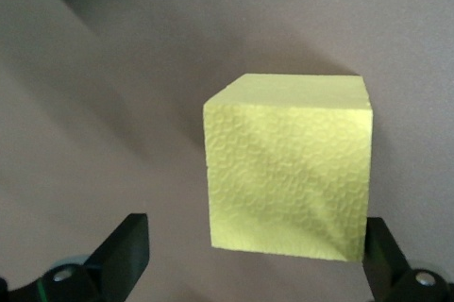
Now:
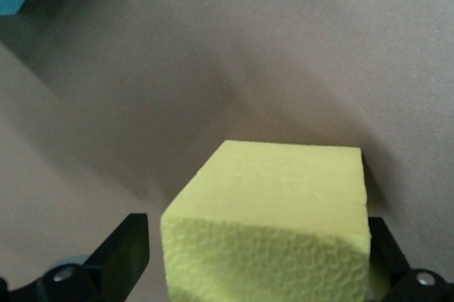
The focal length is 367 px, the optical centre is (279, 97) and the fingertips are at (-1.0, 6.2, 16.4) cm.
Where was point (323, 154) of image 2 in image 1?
[330, 78]
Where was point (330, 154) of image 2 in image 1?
[336, 78]
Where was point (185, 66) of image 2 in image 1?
[210, 5]
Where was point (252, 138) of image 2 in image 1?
[268, 71]
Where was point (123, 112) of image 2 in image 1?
[152, 47]
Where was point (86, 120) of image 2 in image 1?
[118, 54]
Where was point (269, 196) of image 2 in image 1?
[287, 94]
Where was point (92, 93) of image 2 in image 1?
[126, 30]
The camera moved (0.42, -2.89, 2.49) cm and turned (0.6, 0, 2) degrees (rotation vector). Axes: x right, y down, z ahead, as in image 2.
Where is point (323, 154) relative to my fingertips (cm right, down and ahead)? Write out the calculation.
In image 1: (330, 78)
Lens distortion: small
With the camera's turn undone = (330, 78) rotated by (-0.6, 0, -2) degrees = (329, 80)
Disparity in y = 80 - 154 = -74 px
Pixels from centre = 80 - 97 = -17 px
Depth = (focal length * move down - pixels from centre * move ahead) / disparity = (367 * (-2.89) - (-17) * 2.49) / (-74) = (-1060.63 - (-42.33)) / (-74) = -1018.3 / (-74) = 13.8 cm
Right of the camera = (x - centre x) * depth / focal length = (323 - 279) * 13.8 / 367 = 1.7 cm
Down from the camera = (y - centre y) * depth / focal length = (154 - 97) * 13.8 / 367 = 2.1 cm
From the fingertips = (right, down, depth) - fingertips = (1.7, 2.1, 13.8) - (-1.0, 6.2, 16.4) = (2.7, -4.1, -2.6) cm
Between the fingers? no
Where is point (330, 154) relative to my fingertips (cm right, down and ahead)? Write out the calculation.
In image 1: (336, 78)
Lens distortion: small
With the camera's turn undone = (336, 78) rotated by (-0.6, 0, -2) degrees = (335, 80)
Disparity in y = 80 - 154 = -74 px
Pixels from centre = 80 - 97 = -17 px
Depth = (focal length * move down - pixels from centre * move ahead) / disparity = (367 * (-2.89) - (-17) * 2.49) / (-74) = (-1060.63 - (-42.33)) / (-74) = -1018.3 / (-74) = 13.8 cm
Right of the camera = (x - centre x) * depth / focal length = (330 - 279) * 13.8 / 367 = 1.9 cm
Down from the camera = (y - centre y) * depth / focal length = (154 - 97) * 13.8 / 367 = 2.1 cm
From the fingertips = (right, down, depth) - fingertips = (1.9, 2.1, 13.8) - (-1.0, 6.2, 16.4) = (2.9, -4.1, -2.6) cm
Between the fingers? no
